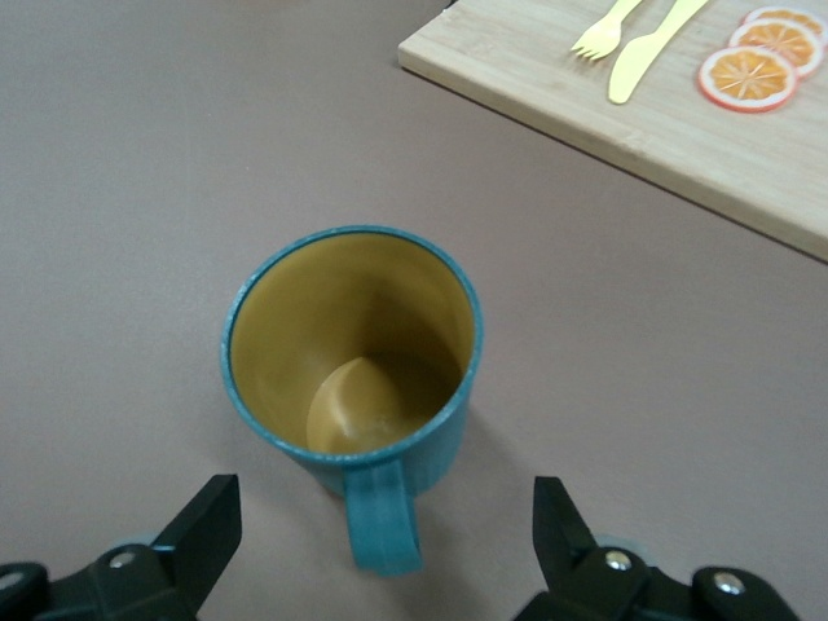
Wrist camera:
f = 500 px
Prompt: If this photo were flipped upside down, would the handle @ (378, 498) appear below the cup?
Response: no

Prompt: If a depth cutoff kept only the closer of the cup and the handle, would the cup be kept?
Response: no

